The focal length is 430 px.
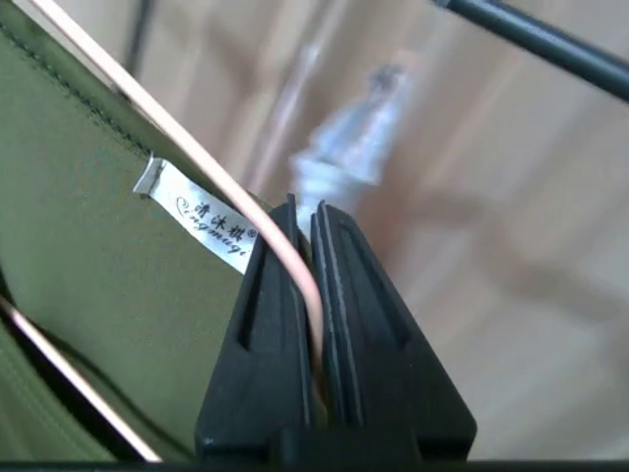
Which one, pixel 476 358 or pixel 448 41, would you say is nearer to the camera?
pixel 448 41

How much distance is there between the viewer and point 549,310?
66.2 cm

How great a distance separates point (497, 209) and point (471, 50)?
0.218 meters

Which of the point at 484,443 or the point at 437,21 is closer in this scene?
the point at 437,21

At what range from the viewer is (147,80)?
77.4cm

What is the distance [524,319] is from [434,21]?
1.494ft

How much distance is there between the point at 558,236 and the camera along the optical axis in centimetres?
60.9

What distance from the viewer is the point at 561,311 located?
65.7 cm

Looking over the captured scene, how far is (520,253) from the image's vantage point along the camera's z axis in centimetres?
64.2

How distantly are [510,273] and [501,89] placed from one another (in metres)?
0.269

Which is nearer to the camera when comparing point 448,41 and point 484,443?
point 448,41

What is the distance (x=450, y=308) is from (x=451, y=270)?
7.5 cm

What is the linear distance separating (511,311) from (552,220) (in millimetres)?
163

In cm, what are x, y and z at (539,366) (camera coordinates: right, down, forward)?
(35.7, 20.8, 71.0)

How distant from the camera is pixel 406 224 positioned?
0.695m

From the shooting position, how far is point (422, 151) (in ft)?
2.066

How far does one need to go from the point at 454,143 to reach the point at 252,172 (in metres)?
0.350

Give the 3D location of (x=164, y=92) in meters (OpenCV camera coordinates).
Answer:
(-0.278, -0.267, 0.771)

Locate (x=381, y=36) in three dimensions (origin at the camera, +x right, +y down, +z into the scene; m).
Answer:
(0.089, -0.266, 0.576)

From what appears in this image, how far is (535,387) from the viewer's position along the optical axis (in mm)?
732

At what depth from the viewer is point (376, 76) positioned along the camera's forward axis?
604mm
